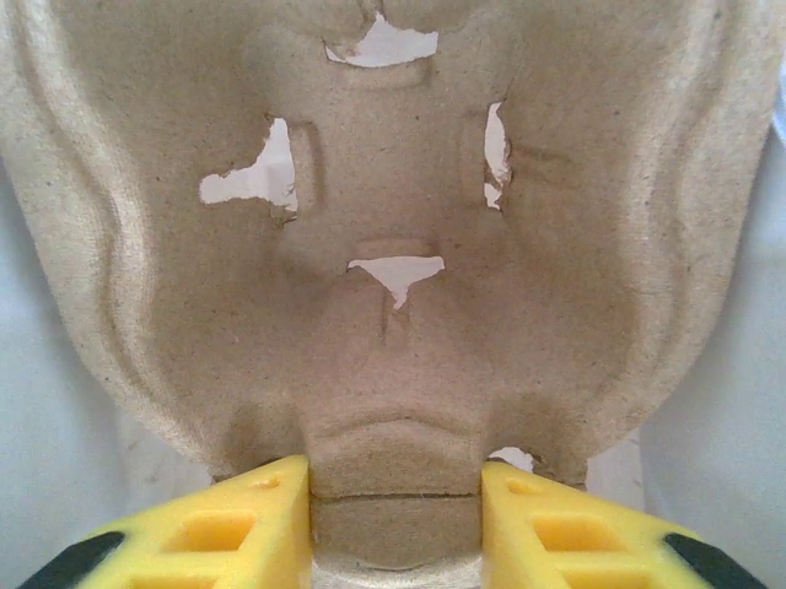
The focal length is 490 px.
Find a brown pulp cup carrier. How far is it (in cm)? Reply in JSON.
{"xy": [393, 185], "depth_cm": 10.2}
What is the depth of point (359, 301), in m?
0.103
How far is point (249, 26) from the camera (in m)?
0.083
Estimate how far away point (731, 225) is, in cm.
6.8
